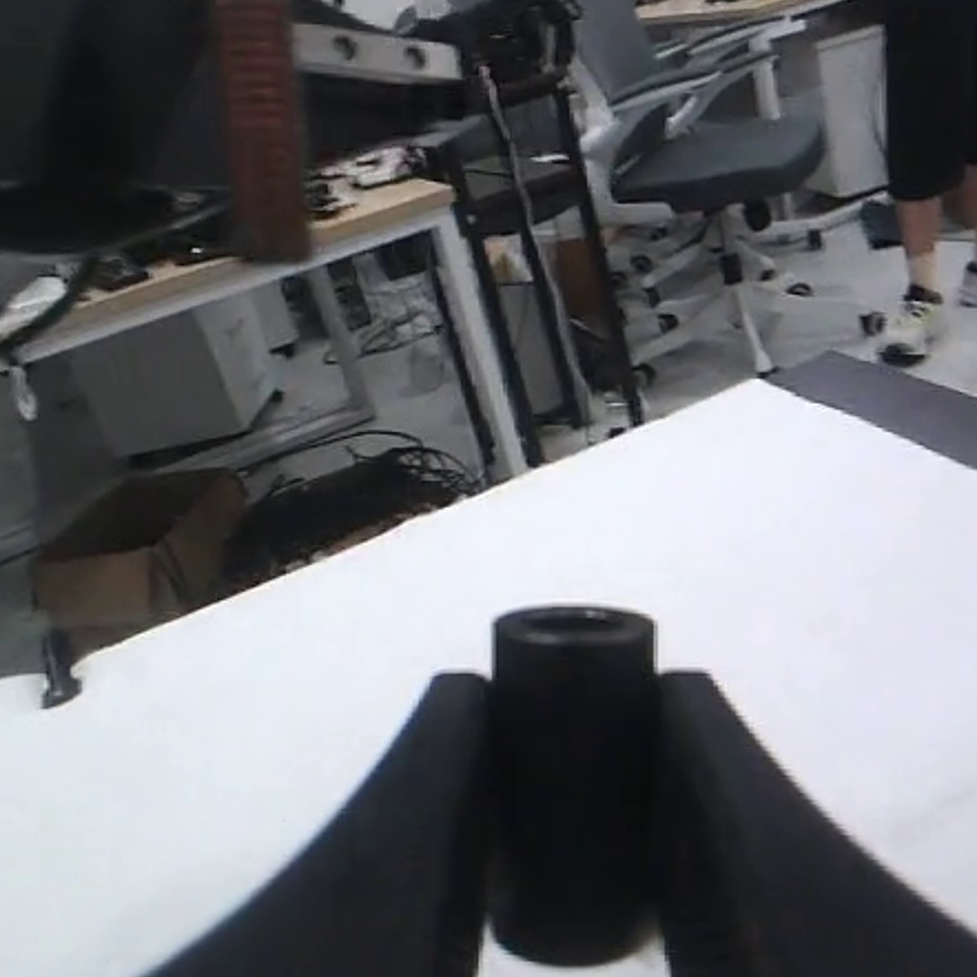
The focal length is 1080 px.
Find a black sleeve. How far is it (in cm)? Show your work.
Position in the image: (574, 792)
Edges: (573, 605), (573, 967)
Apparent size = 967 - 605 = 362 px
True size ≈ 3.4 cm
Distance = focal length · true size / apparent size = 1080 · 3.4 / 362 = 10.1 cm
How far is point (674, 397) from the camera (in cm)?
254.9
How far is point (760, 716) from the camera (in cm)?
48.5
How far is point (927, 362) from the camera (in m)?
2.386
